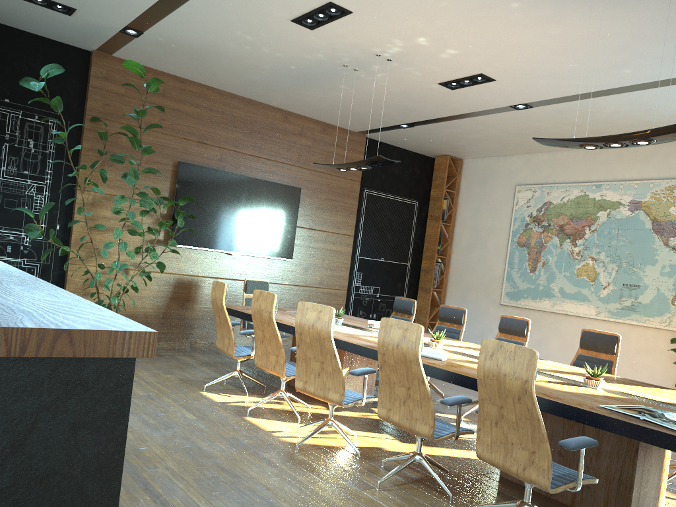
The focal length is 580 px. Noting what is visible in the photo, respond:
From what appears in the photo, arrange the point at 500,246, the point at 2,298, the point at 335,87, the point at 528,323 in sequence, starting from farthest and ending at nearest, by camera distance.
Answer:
1. the point at 500,246
2. the point at 335,87
3. the point at 528,323
4. the point at 2,298

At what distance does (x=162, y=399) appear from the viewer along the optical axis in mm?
5426

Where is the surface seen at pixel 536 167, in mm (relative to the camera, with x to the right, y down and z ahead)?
(3298, -1882, 9723)

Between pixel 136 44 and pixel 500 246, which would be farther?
pixel 500 246

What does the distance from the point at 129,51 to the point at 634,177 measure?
7.05 metres

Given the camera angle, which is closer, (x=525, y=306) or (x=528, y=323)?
(x=528, y=323)

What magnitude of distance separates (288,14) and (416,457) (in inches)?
162

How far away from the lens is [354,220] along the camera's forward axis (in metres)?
10.00

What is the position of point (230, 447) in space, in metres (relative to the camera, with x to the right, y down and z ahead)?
(-0.80, 1.23, 4.31)

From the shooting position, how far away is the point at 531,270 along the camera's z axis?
9613 mm

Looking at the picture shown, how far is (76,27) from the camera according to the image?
6542mm

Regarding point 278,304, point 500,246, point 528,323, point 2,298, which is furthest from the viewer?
point 500,246

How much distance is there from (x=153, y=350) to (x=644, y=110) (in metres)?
7.32

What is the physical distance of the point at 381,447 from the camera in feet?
15.7

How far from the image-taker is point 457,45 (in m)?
5.71

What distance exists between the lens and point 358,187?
9.99 meters

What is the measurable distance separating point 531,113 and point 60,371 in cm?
751

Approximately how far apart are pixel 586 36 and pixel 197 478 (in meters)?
4.83

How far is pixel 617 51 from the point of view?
17.7 feet

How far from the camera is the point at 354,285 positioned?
1026 cm

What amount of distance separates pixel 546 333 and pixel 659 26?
5.40m

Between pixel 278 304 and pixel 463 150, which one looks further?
pixel 463 150

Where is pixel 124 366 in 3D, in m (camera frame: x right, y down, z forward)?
(-0.45, 0.18, 1.22)
